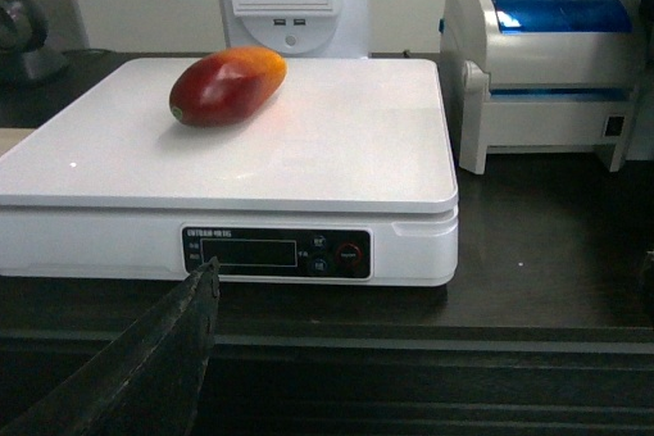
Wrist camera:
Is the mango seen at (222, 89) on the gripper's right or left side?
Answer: left
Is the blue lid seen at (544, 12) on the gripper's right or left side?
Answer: right
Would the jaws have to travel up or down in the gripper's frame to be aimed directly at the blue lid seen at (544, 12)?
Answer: down
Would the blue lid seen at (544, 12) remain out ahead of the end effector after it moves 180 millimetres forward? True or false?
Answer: true
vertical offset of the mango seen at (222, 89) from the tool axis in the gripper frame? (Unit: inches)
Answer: down: 3.4 inches
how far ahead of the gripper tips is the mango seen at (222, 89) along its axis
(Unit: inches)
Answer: about 12.2 inches
